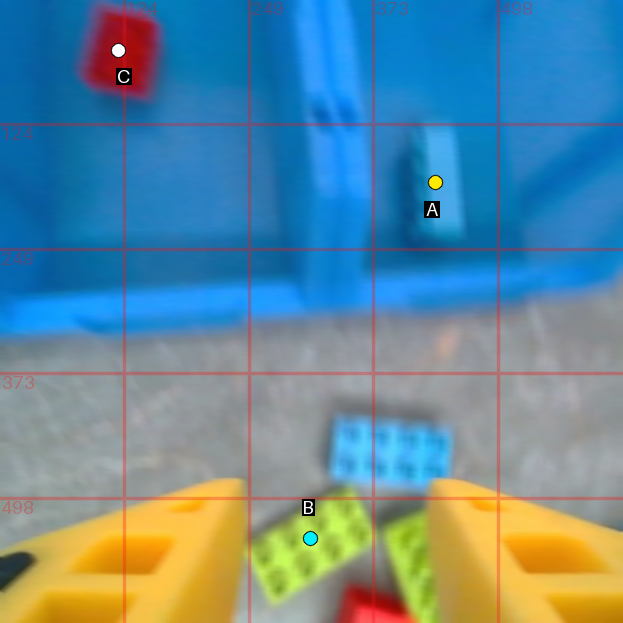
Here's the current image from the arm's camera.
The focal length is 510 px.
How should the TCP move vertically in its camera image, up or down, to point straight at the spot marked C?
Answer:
Up.
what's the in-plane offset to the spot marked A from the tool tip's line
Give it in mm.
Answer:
55 millimetres right; 14 millimetres up.
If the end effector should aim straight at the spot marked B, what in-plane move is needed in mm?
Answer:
12 millimetres left; 149 millimetres down.
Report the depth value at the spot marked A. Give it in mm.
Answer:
284 millimetres.
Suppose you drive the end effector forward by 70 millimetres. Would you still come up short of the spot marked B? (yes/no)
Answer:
Yes.
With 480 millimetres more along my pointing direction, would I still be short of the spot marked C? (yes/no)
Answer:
No.
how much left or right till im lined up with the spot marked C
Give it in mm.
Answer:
121 millimetres left.
